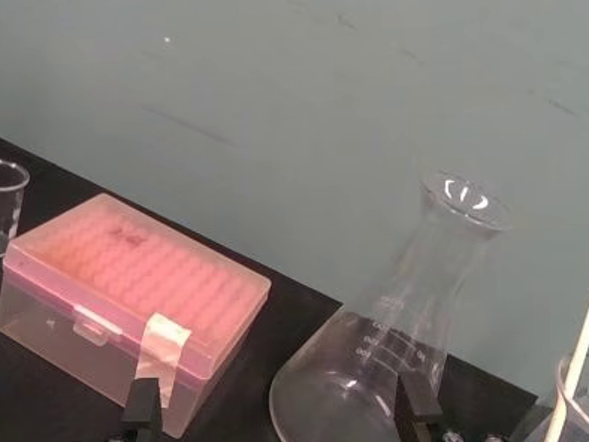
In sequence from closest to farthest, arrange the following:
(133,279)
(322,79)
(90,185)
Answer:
(133,279), (90,185), (322,79)

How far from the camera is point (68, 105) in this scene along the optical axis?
0.729 meters

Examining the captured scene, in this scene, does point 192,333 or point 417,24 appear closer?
point 192,333

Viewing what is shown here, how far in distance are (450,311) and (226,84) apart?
0.457 m

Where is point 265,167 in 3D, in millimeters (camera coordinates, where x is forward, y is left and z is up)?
(692, 35, 63)

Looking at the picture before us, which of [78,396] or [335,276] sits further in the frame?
[335,276]

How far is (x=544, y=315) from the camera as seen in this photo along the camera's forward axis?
66.8 cm

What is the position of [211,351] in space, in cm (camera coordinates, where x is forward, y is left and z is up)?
(26.3, 3.7, -5.8)

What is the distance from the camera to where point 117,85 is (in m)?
0.701

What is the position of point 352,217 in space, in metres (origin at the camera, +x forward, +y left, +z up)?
(0.687, -0.065, 0.005)

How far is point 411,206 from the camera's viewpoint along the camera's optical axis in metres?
0.663

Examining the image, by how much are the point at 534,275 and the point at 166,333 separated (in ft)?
1.659

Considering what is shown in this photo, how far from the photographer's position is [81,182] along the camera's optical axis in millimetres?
444

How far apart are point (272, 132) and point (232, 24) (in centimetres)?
12.8

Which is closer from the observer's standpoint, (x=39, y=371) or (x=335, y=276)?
(x=39, y=371)

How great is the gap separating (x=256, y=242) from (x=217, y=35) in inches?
10.01

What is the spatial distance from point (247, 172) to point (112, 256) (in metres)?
0.411

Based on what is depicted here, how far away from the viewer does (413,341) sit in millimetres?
284

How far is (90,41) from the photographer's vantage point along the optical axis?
68.8 cm

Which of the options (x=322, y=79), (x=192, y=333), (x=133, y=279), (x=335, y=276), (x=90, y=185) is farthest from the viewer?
(x=335, y=276)

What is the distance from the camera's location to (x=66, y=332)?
27.4 cm

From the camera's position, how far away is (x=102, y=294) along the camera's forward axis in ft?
0.863

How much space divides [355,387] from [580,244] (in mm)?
428
